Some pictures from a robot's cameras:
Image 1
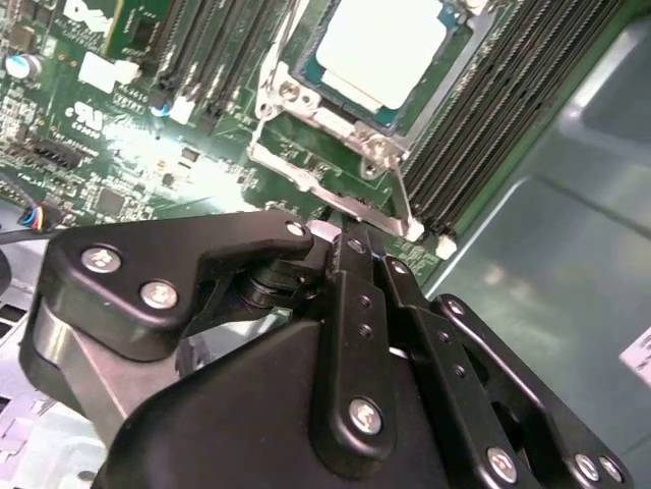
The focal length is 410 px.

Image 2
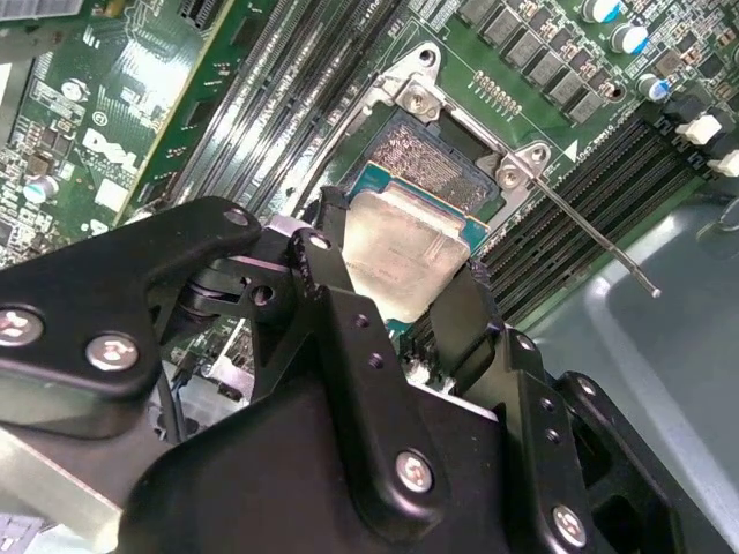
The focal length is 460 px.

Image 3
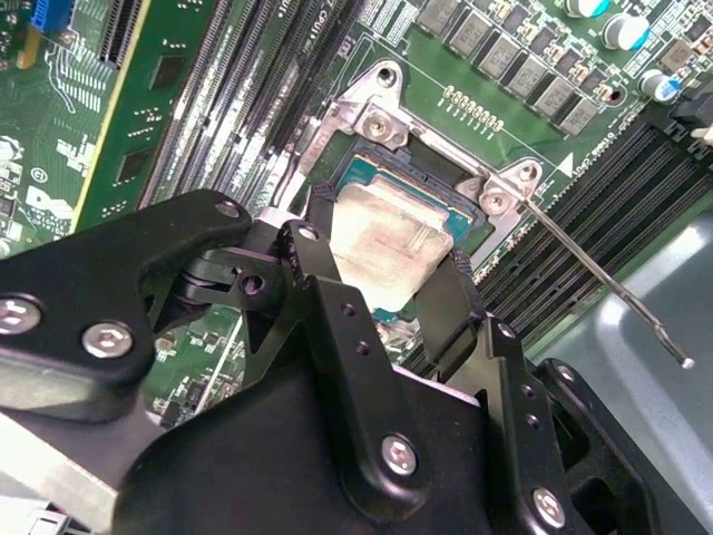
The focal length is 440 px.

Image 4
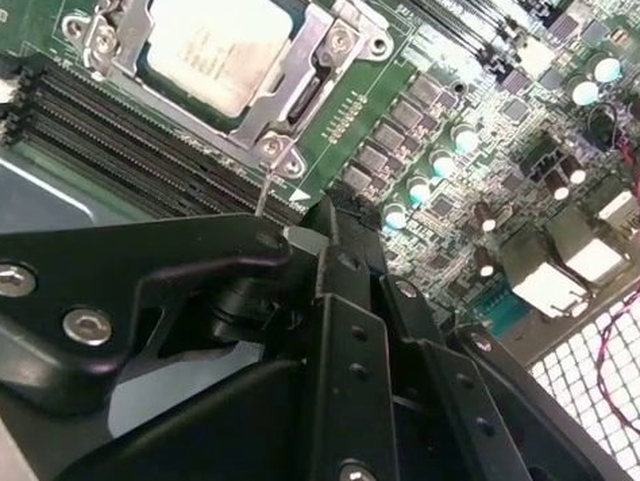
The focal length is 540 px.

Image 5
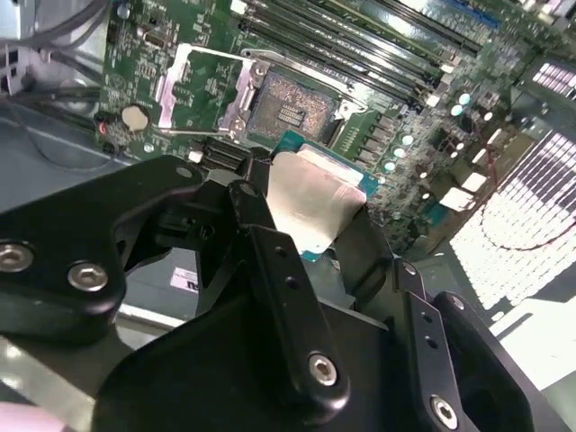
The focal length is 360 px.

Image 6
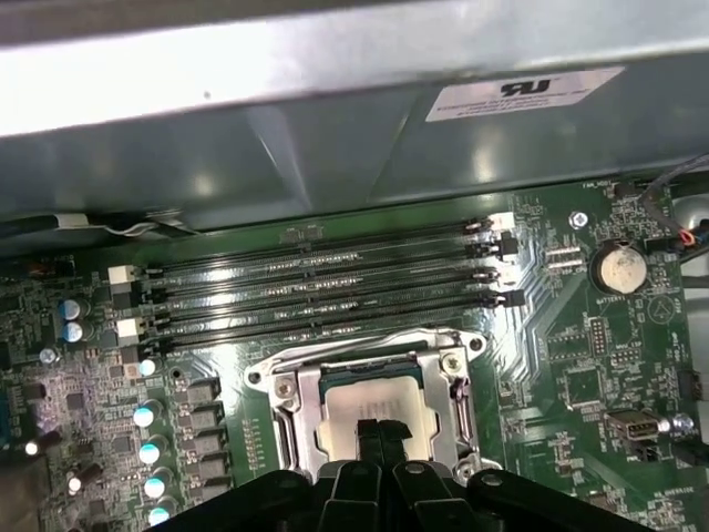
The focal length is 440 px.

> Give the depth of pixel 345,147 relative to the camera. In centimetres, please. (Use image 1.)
about 18.8 cm
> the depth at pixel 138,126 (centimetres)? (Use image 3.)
about 11.7 cm
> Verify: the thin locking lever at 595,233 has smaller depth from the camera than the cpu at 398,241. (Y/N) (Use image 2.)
N
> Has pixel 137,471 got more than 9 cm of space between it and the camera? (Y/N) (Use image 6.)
Y
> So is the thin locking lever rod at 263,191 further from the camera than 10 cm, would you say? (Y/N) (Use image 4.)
Y
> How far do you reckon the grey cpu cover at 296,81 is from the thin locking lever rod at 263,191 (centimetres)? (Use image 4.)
about 4.9 cm
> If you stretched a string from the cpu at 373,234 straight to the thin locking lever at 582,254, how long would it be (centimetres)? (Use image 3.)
about 6.1 cm
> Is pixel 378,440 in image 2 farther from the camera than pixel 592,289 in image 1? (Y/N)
N
